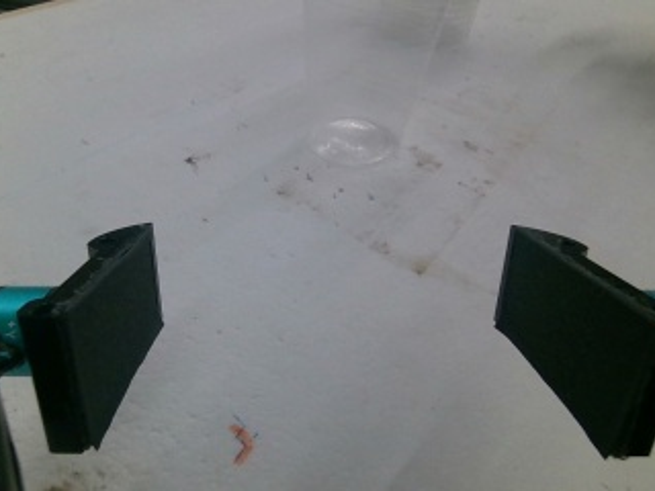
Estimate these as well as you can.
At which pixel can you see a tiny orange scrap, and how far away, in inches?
(246, 442), 4.9 in

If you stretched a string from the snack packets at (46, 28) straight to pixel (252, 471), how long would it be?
I can't spot any snack packets.

